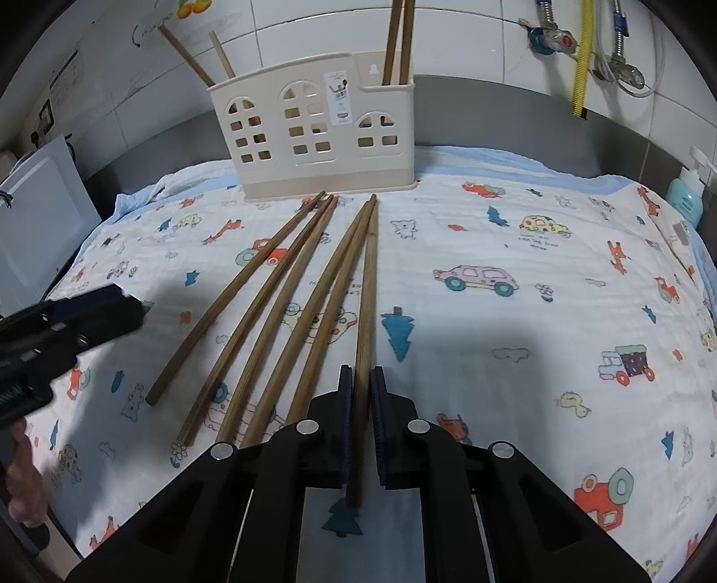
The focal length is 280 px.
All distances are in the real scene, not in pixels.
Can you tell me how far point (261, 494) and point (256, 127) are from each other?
27.8 cm

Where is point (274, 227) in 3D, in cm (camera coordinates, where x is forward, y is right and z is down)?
(23.5, -7.5, -7.0)

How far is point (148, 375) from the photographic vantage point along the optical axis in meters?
0.144

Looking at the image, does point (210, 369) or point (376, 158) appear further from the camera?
point (376, 158)

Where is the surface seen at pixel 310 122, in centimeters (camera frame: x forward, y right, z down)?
(20.6, -4.2, -16.4)

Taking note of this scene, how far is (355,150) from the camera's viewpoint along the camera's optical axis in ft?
0.749

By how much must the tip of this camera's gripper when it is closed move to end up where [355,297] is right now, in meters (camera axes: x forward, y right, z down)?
(0.037, -0.002, -0.041)

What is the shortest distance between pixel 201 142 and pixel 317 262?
0.338 meters

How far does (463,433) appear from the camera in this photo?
109 millimetres

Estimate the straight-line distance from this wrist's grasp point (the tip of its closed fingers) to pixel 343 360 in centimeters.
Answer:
1.5

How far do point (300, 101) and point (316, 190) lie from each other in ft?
0.315

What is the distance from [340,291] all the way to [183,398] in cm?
11.8

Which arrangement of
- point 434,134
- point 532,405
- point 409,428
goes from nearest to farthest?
1. point 409,428
2. point 532,405
3. point 434,134

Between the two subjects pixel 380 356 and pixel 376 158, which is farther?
pixel 376 158

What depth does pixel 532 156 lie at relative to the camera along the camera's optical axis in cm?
29.9

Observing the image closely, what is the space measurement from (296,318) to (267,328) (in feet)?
0.061

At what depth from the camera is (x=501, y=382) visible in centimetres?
12.2

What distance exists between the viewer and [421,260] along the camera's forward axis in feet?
0.603

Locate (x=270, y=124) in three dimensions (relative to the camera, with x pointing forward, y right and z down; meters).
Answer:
(0.208, -0.081, -0.168)

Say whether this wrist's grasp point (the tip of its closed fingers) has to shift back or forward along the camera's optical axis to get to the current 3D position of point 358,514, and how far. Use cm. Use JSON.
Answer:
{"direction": "back", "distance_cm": 3.9}

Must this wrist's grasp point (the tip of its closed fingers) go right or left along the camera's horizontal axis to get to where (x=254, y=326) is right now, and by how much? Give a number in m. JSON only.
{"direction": "left", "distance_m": 0.065}

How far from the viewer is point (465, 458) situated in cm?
7.0

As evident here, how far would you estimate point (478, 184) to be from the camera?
0.845 ft

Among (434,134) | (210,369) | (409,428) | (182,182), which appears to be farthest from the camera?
(182,182)

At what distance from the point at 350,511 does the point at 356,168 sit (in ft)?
0.866

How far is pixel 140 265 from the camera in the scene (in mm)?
234

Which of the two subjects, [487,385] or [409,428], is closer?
[409,428]
